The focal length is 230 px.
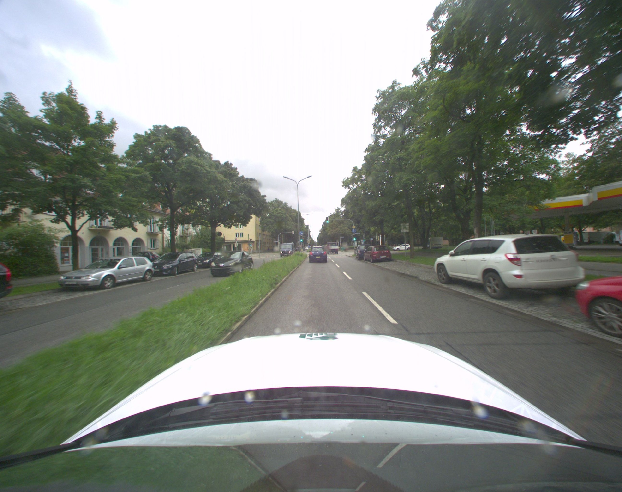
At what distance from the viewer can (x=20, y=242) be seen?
51.1 feet

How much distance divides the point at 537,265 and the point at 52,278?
24.0m

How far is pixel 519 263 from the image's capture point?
5.62 m

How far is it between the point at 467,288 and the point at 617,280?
410 centimetres

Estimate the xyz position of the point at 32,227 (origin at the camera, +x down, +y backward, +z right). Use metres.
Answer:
(-1.14, -15.56, -18.94)

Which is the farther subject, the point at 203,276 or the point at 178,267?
the point at 178,267

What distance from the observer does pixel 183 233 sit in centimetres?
3898

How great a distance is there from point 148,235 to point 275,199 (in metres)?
48.6

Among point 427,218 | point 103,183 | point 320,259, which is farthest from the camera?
point 427,218

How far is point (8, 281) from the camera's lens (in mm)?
7216

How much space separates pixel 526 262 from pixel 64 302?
46.4ft

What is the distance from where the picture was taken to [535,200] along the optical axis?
65.4 feet

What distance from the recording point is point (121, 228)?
27.5 metres

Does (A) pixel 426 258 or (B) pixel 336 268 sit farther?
(A) pixel 426 258

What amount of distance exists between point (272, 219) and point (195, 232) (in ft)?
88.2

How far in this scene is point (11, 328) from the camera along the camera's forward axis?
519cm

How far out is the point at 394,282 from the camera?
9416mm

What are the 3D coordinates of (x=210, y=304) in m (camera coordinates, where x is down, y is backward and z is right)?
(1.28, -5.05, -2.28)

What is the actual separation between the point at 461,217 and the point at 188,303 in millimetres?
23913

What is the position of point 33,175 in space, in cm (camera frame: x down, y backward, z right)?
(-310, -1053, -1276)

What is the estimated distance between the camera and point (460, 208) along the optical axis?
22.1 meters

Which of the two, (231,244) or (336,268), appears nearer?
(336,268)

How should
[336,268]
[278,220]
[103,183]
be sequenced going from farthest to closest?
[278,220]
[336,268]
[103,183]
